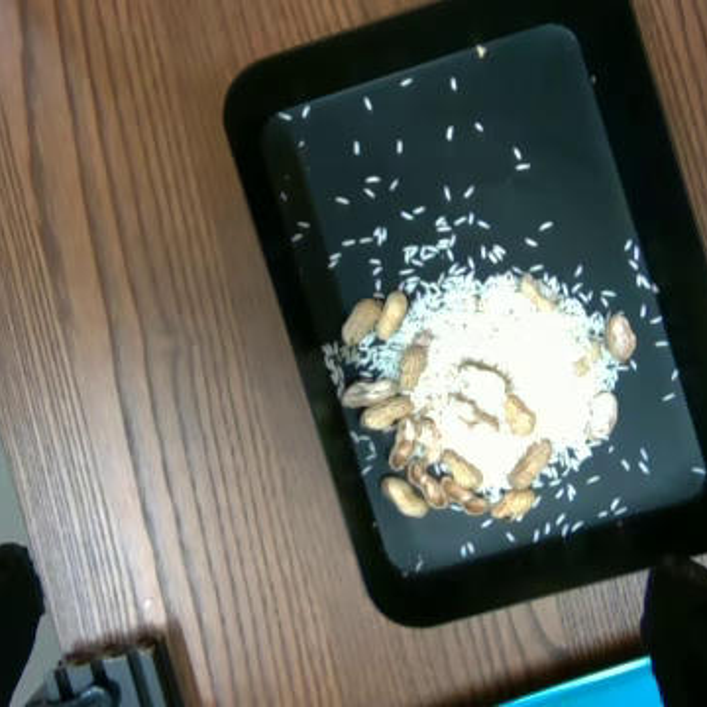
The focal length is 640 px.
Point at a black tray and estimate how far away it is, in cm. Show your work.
Position in the image: (601, 185)
Opposite edges: (297, 360), (698, 240)
Size in the image = sqrt((698 - 297)^2 + (360 - 240)^2) = 419 px
Physical size ≈ 19.4 cm
Distance from the camera = focal length * physical size / size in the image = 640 * 19.4 / 419 = 29.6 cm
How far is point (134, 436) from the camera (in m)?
0.339
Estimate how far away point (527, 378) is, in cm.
31.4
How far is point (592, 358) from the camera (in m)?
0.316
